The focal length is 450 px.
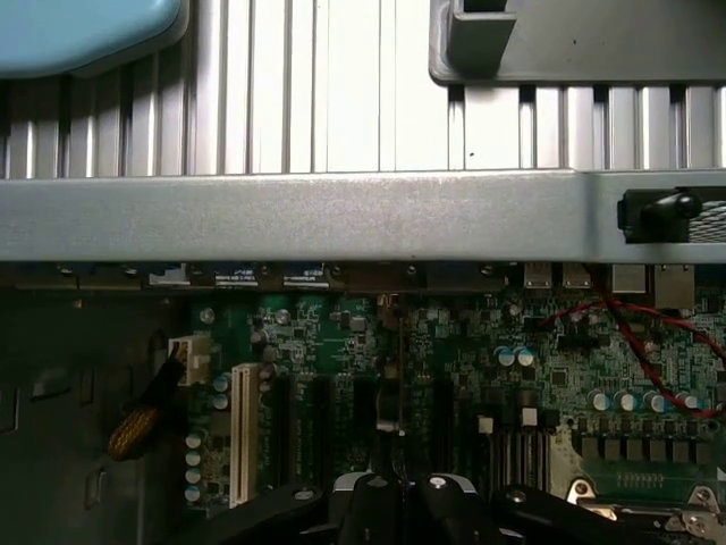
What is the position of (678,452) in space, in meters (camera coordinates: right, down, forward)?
(0.150, 0.083, 0.209)

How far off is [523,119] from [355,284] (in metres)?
0.182

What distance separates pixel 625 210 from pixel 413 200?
38 mm

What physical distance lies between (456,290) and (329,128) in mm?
168

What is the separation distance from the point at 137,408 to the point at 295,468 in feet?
0.299

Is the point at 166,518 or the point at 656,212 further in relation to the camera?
the point at 166,518

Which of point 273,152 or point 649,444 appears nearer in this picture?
point 649,444

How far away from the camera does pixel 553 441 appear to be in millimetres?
220

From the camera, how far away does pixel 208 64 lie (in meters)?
0.265

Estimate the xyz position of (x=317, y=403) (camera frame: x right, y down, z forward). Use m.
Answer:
(-0.023, 0.065, 0.229)

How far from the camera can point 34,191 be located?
8.7cm

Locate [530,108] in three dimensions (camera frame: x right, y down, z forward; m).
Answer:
(0.095, -0.096, 0.252)

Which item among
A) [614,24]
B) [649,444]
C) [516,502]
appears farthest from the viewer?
[614,24]

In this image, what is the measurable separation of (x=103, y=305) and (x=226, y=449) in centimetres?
10.0

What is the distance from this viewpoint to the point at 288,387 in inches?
9.02

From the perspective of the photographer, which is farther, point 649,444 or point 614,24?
point 614,24

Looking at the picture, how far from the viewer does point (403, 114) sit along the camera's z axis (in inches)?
9.98

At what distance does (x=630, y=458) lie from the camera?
0.211m

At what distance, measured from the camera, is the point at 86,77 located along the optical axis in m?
0.250

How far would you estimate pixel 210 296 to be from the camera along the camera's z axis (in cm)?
23.9

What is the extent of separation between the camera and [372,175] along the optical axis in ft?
0.267

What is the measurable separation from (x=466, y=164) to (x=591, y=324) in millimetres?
107

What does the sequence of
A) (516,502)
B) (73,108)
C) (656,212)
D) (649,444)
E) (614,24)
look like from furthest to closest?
(73,108) → (614,24) → (649,444) → (516,502) → (656,212)
